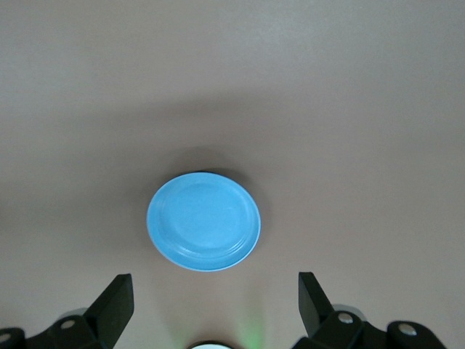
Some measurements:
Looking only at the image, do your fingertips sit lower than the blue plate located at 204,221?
yes
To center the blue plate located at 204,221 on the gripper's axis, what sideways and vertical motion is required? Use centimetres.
left by 4.0 centimetres, down by 6.3 centimetres
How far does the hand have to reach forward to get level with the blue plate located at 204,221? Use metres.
0.343 metres
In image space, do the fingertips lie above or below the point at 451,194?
below
